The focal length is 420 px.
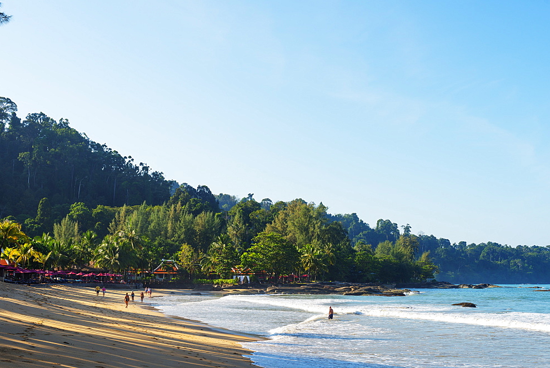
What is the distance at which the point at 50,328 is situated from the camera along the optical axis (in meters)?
15.3

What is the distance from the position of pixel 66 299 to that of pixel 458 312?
36739mm

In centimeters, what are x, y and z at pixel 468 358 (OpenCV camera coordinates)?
(816, 735, 1792)

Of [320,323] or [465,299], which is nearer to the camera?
[320,323]

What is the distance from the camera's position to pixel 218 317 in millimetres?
32780

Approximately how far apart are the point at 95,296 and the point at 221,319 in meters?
27.5

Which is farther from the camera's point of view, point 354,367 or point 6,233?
point 6,233

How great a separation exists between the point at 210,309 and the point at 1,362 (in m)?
32.8

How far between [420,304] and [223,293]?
34833 mm

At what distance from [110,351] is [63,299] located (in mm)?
29009

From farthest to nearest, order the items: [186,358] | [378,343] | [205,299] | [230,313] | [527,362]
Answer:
[205,299], [230,313], [378,343], [527,362], [186,358]

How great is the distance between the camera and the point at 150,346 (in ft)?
48.8

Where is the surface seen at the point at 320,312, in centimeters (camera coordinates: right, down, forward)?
(437, 1221, 4048)

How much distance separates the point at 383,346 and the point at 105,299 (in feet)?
116

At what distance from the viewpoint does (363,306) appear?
46.3 m

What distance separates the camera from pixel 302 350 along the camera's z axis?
18.5 m

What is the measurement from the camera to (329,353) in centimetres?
1813

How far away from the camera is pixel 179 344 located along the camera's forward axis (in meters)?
16.4

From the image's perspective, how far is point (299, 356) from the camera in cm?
1707

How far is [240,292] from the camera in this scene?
7431 centimetres

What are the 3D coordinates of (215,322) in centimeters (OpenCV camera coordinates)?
(-406, 948, 2914)

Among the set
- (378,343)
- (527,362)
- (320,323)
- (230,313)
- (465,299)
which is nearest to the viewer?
(527,362)
